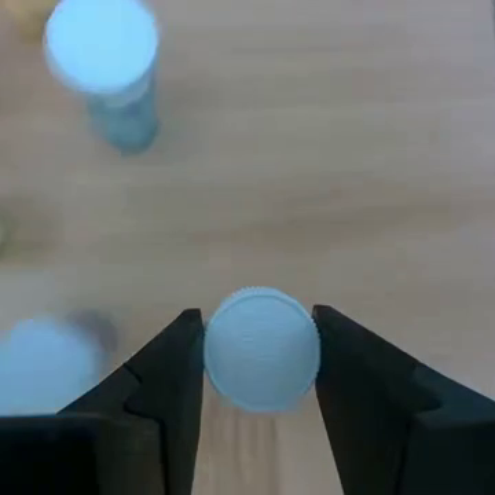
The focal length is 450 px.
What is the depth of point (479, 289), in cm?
17.7
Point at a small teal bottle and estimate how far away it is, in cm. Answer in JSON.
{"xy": [101, 35], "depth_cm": 10.3}
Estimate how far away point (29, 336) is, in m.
0.10
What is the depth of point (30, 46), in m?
0.17
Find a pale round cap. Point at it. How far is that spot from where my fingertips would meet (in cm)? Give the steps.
Where the fingertips would meet: at (254, 330), depth: about 11.0 cm
Pale round cap: at (261, 334), depth: about 9.5 cm
Forward = object depth - fingertip depth = 9.5 - 11.0 = -1.5 cm
Right of the fingertips: about 0.0 cm
Down from the fingertips: about -0.2 cm
Total distance = sqrt(forward^2 + right^2 + down^2) = sqrt((-1.5)^2 + 0.0^2 + (-0.2)^2) = 1.5 cm
